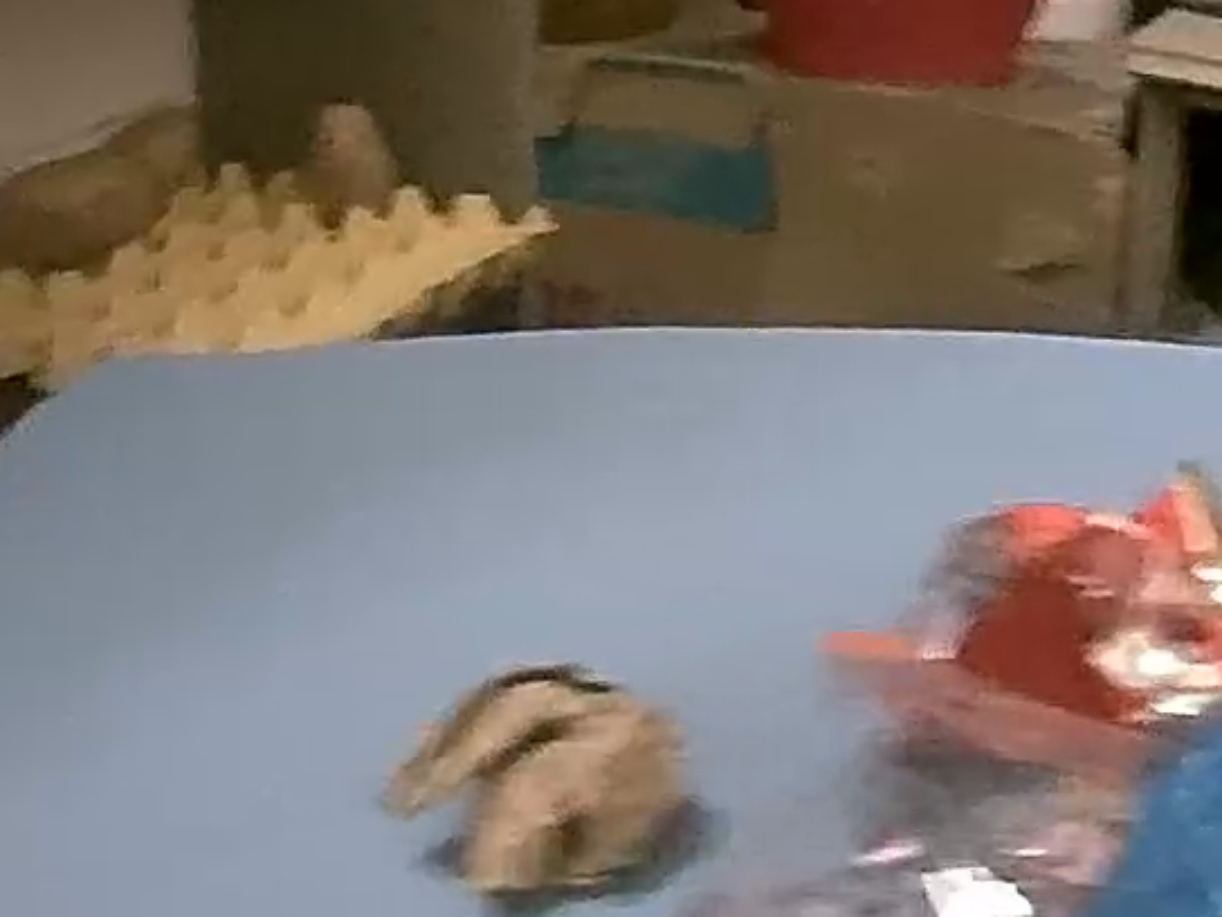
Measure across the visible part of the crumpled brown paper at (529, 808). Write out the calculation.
Actual size ≈ 5.1 cm
Endpoints: (456, 880), (642, 699)
Size in the image = √((642 − 456)² + (880 − 699)²) = 260 px
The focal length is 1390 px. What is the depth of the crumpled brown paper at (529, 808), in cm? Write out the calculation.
Distance = focal length × actual size ÷ size in the image = 1390 × 5.1 ÷ 260 = 27.3 cm
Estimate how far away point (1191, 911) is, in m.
0.171
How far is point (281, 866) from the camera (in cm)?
26.5
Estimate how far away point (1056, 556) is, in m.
0.253
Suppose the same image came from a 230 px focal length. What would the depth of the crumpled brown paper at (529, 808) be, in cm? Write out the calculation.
Distance = focal length × actual size ÷ size in the image = 230 × 5.1 ÷ 260 = 4.5 cm
